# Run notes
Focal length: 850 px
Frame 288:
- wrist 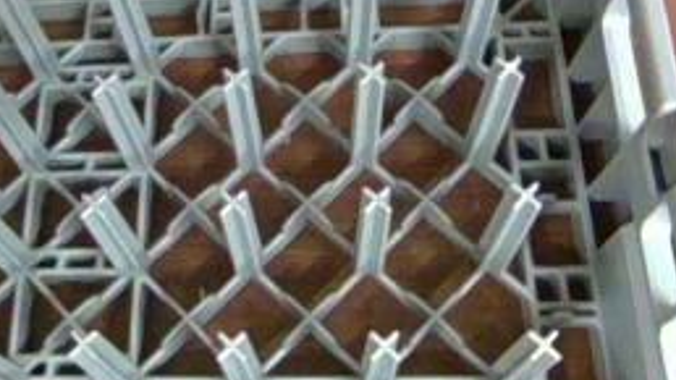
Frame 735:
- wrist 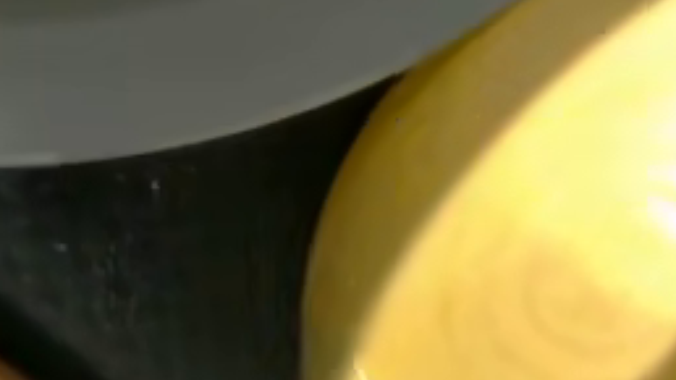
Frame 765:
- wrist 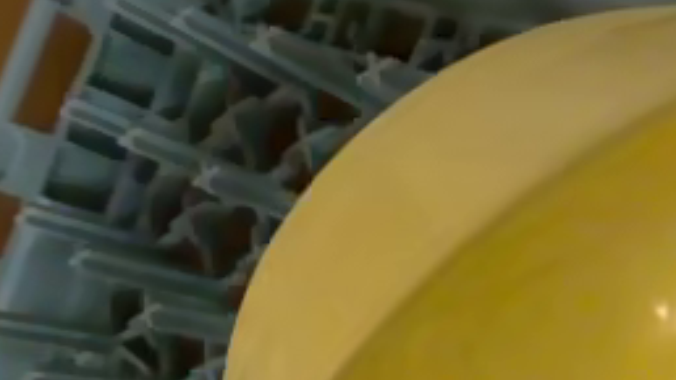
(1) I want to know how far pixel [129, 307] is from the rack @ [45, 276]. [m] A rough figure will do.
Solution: 0.05
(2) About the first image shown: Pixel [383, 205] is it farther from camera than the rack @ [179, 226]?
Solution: nope
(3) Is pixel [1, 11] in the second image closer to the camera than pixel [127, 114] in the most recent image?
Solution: yep
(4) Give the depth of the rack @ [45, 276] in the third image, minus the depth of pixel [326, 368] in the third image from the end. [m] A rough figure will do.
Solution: 0.07
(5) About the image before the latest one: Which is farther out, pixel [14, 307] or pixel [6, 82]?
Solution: pixel [14, 307]
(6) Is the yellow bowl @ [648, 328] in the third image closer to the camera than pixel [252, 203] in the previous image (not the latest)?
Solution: nope
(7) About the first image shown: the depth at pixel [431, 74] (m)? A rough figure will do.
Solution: 0.43
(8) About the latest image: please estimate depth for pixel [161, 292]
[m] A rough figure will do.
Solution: 0.42
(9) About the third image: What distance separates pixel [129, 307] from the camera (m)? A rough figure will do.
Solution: 0.44
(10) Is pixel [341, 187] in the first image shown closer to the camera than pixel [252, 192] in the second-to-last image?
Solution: nope
